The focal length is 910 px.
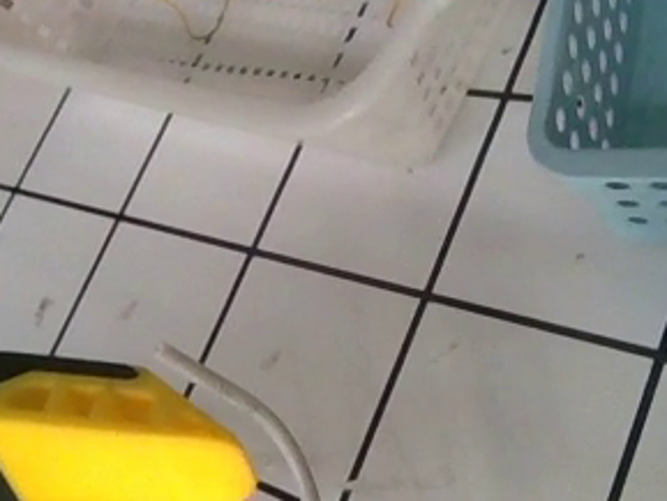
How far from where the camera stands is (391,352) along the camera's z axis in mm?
388

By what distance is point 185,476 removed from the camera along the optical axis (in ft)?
0.66

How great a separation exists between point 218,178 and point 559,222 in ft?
0.61

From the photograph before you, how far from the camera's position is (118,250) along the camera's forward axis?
1.621 feet

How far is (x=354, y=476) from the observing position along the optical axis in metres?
0.37

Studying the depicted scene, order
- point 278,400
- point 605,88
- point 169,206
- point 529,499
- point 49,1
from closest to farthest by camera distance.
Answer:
point 529,499 < point 605,88 < point 278,400 < point 169,206 < point 49,1

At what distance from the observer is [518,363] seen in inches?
14.13

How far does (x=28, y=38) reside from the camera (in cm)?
55.6

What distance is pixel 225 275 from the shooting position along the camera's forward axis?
1.477ft

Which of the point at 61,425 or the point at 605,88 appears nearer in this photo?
the point at 61,425

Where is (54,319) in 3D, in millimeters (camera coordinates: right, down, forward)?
(-154, 38, 495)

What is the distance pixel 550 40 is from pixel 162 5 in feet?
1.04

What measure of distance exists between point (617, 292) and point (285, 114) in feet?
0.47

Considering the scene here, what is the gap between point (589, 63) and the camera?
340mm

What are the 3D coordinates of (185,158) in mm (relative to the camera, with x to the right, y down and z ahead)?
(-81, -51, 500)

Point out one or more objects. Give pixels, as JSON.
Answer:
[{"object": "white cable", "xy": [273, 432]}]

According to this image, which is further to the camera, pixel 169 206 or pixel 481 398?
pixel 169 206

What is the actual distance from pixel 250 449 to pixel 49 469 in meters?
0.21
